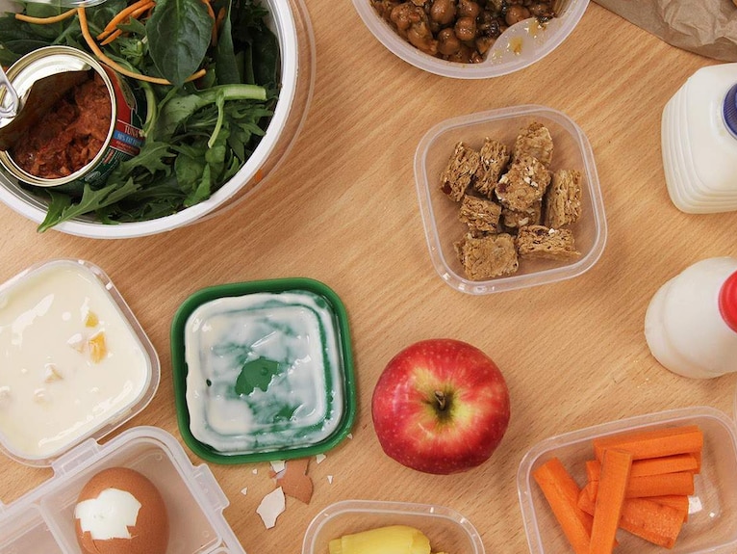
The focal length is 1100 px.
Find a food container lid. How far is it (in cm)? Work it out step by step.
Pixel: (263, 370)
Opposite edges: (197, 453), (328, 287)
Size in pixels = sqrt((328 - 197)**2 + (453 - 287)**2) = 211 px
Actual size ~ 11.3 cm
Distance = focal length * actual size / size in pixels = 1100 * 11.3 / 211 = 58.9 cm
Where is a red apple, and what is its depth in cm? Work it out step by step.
Pixel: (441, 407)
Opposite edges: (373, 420), (508, 393)
Size in pixels = sqrt((508 - 373)**2 + (420 - 393)**2) = 138 px
Actual size ~ 7.0 cm
Distance = focal length * actual size / size in pixels = 1100 * 7.0 / 138 = 55.8 cm
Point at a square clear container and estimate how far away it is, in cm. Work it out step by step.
Pixel: (447, 209)
Opposite edges: (415, 167), (605, 224)
Size in pixels = sqrt((605 - 415)**2 + (224 - 167)**2) = 198 px
Actual size ~ 10.6 cm
Distance = focal length * actual size / size in pixels = 1100 * 10.6 / 198 = 58.9 cm
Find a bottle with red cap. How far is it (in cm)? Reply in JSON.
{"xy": [718, 317], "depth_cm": 50.8}
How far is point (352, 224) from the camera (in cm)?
58.4
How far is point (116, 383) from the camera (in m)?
0.577
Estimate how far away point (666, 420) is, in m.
0.580
